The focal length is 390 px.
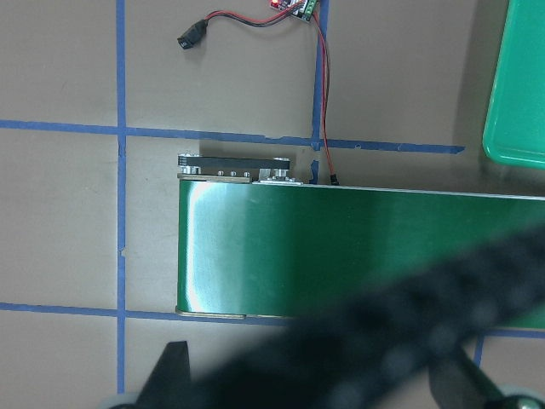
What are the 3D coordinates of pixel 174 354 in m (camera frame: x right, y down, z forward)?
(-0.034, 0.050, 0.133)

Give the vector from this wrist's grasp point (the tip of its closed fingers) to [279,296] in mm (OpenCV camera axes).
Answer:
(-7, 44, 280)

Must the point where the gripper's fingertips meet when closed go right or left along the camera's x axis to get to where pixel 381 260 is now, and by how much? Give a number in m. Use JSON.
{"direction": "right", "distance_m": 0.105}

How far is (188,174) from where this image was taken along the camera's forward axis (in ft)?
1.393

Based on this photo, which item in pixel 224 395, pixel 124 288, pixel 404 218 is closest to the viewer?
pixel 224 395

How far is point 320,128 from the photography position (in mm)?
484

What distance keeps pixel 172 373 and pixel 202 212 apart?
0.311 metres

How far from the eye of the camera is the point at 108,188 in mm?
496

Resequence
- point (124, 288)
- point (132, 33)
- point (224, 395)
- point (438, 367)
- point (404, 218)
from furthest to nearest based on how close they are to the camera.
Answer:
point (124, 288) > point (132, 33) > point (404, 218) > point (224, 395) > point (438, 367)

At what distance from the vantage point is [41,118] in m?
0.484

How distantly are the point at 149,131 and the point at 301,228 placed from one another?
0.224 metres

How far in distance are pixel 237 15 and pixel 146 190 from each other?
0.238 metres

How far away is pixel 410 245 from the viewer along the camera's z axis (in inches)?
16.99

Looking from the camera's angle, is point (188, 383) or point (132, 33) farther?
point (132, 33)

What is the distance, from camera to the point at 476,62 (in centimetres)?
47.4

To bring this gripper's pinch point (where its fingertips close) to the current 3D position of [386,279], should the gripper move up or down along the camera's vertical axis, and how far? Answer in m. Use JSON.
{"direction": "down", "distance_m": 0.024}

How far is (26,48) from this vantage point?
1.544 ft

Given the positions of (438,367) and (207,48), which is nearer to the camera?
(438,367)

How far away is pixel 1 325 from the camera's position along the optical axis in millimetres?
524

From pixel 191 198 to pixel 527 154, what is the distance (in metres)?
0.410

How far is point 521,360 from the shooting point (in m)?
0.532

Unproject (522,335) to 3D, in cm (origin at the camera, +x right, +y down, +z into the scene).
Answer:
(33.1, 17.3, 52.6)

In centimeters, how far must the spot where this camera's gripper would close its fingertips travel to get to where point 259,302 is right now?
28.7

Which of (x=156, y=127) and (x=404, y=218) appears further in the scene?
(x=156, y=127)

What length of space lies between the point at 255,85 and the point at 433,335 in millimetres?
340

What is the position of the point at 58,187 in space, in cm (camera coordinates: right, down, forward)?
(-27.2, -2.4, 49.6)

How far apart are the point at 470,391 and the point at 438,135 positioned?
42.5cm
